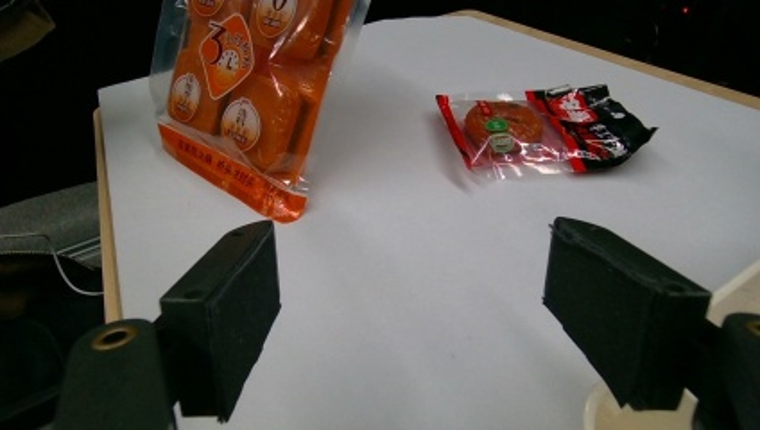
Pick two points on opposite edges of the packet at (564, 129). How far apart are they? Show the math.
Actual size ≈ 14.5 cm
Edge pixels: (453, 138), (643, 124)
Apparent size = √((643 − 453)² + (138 − 124)²) = 191 px
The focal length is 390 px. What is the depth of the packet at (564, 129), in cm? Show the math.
Distance = focal length × actual size / apparent size = 390 × 14.5 / 191 = 29.6 cm
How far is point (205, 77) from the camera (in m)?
0.294
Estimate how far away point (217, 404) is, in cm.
6.7
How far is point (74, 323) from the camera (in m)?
0.309
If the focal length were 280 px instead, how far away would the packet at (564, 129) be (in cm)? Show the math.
Distance = focal length × actual size / apparent size = 280 × 14.5 / 191 = 21.3 cm
